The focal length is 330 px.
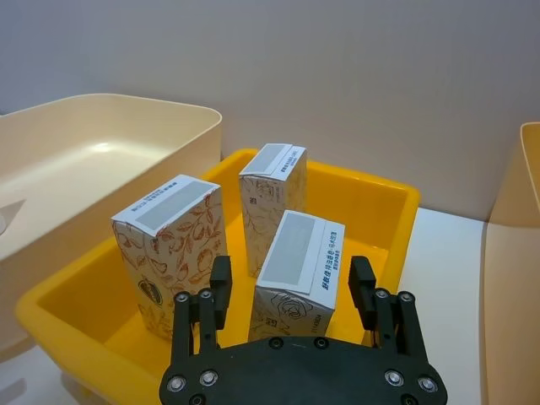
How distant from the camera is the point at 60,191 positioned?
0.400 meters

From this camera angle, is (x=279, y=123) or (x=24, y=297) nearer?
(x=24, y=297)

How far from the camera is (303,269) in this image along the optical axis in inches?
5.96

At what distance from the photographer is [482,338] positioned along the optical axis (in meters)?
0.242

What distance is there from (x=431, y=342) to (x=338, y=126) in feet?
0.800

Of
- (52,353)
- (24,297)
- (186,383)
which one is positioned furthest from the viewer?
(24,297)

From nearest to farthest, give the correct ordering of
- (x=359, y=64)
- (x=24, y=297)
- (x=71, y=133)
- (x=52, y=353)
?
(x=52, y=353) → (x=24, y=297) → (x=359, y=64) → (x=71, y=133)

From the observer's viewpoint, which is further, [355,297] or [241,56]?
[241,56]

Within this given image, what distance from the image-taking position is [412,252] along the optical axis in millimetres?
324

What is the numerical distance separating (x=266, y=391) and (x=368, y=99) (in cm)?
32.4

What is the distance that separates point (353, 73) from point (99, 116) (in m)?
0.367

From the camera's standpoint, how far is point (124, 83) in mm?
484

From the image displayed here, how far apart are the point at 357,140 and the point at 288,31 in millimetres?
142

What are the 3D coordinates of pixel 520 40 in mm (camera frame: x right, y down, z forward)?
(216, -140, 285)

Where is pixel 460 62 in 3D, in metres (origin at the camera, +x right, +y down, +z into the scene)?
(0.178, -0.132, 0.309)

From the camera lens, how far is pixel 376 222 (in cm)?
30.7

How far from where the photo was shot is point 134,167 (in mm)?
452

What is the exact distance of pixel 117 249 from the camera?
0.218m

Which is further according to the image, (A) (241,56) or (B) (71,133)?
(B) (71,133)

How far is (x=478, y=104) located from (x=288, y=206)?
9.03 inches

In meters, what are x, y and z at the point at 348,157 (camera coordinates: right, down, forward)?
(0.093, -0.055, 0.401)

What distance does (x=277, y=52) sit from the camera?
372 mm

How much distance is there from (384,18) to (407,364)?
31.4 cm
